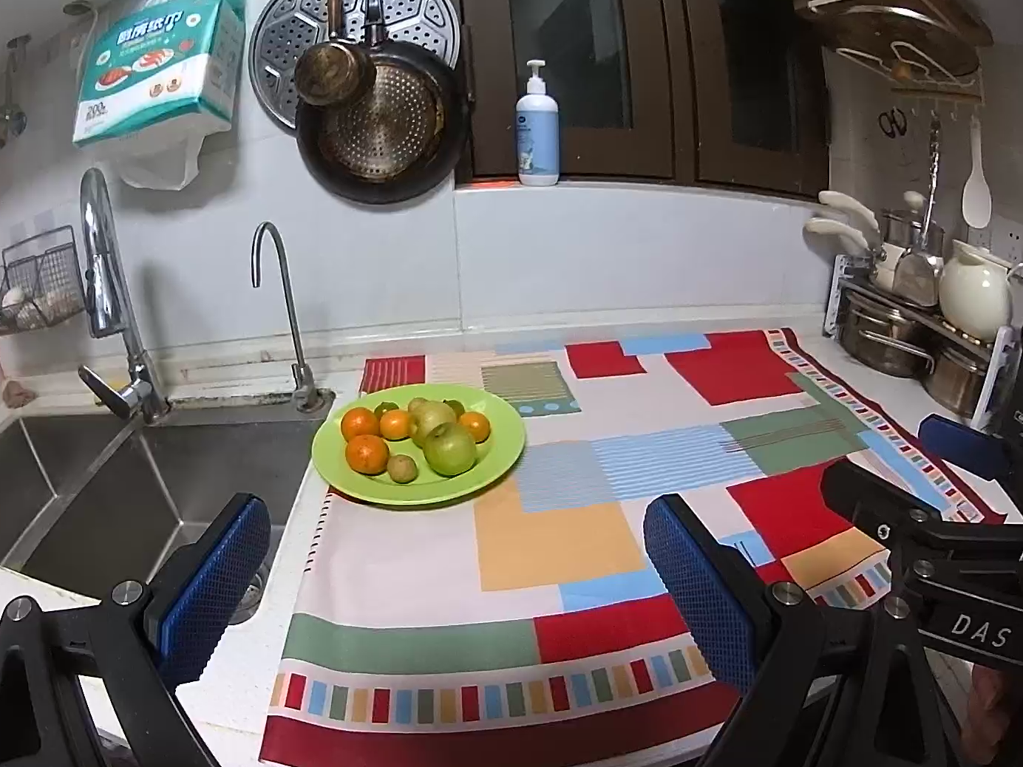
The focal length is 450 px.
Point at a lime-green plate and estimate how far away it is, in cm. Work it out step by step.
Location: (500, 451)
Endpoints: (313, 445), (523, 445)
Size in pixels = 523 - 313 = 210 px
Real size ≈ 21.6 cm
Depth = focal length * real size / size in pixels = 450 * 21.6 / 210 = 46.3 cm
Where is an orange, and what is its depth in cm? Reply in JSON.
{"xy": [365, 451], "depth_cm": 41.3}
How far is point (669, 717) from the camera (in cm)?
18.7
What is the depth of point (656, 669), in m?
0.220
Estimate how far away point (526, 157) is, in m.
0.588
